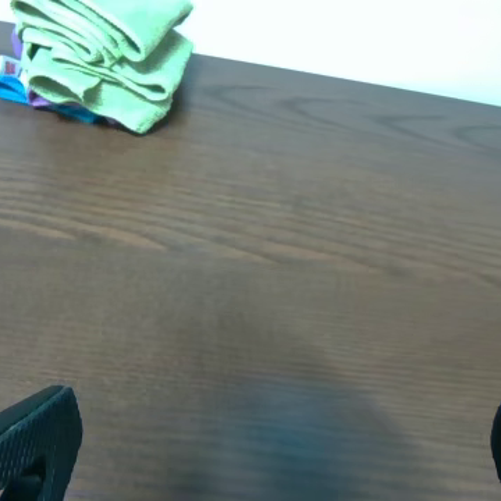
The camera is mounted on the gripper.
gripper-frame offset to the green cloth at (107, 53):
142 mm to the left / 56 mm up / 325 mm forward
